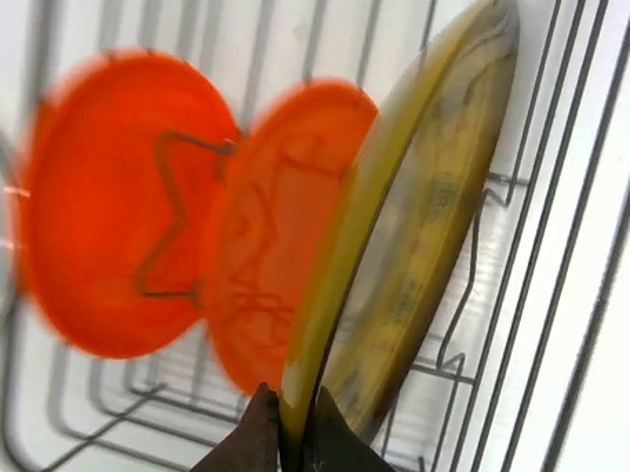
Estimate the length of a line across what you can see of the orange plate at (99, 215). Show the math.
Physical span ≈ 14.1 cm
Edges: (88, 351), (151, 51)
Span in pixels = √((151 - 88)² + (351 - 51)²) = 307 px
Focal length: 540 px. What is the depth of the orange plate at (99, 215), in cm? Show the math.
Depth = focal length × physical span / span in pixels = 540 × 14.1 / 307 = 24.8 cm
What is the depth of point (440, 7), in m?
0.295
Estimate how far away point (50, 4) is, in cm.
34.3
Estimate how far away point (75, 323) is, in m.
0.250
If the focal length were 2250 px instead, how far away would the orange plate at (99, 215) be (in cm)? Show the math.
Depth = focal length × physical span / span in pixels = 2250 × 14.1 / 307 = 103.3 cm
